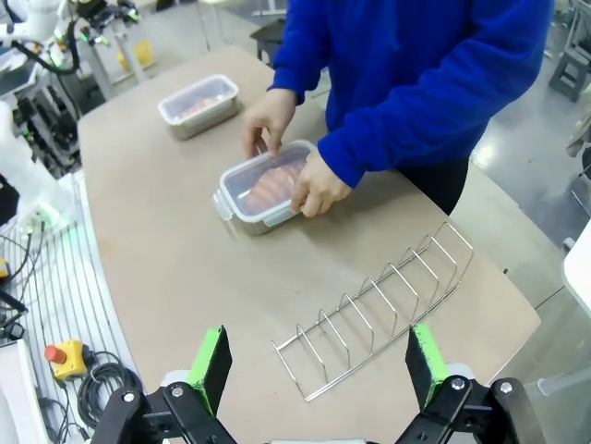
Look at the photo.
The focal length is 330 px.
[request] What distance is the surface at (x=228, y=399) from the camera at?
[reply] 43.8 centimetres
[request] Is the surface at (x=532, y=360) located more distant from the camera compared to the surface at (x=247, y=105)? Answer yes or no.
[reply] yes
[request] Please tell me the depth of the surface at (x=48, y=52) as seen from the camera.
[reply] 142.2 centimetres
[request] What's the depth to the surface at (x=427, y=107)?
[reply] 42.4 centimetres
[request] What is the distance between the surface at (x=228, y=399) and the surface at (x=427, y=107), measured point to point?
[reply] 50.2 centimetres
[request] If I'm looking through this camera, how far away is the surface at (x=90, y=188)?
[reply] 71.2 centimetres
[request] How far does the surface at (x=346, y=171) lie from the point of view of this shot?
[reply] 49.5 centimetres
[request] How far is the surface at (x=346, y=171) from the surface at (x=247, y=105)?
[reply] 43.4 centimetres
